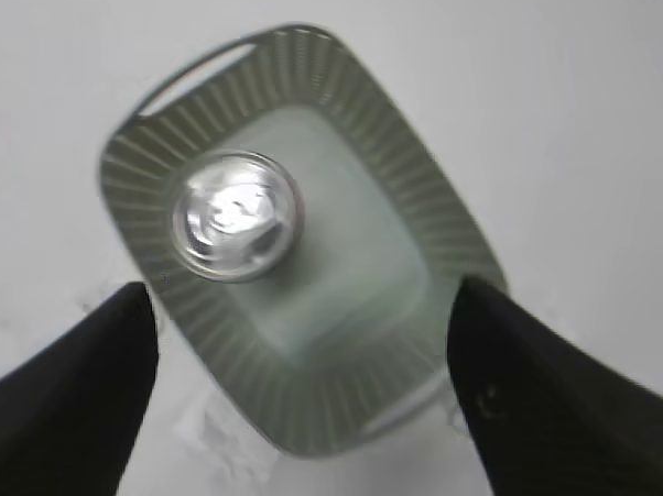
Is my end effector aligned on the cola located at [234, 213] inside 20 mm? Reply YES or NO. NO
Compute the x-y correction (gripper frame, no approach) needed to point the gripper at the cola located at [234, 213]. It's 29 mm to the left and 21 mm down in the gripper's frame.
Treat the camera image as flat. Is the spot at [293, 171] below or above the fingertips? The spot at [293, 171] appears above the fingertips in the camera image.
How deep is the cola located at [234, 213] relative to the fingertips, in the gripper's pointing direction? 106 mm more.
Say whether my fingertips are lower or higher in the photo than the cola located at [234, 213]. In the photo, the fingertips appear lower than the cola located at [234, 213].
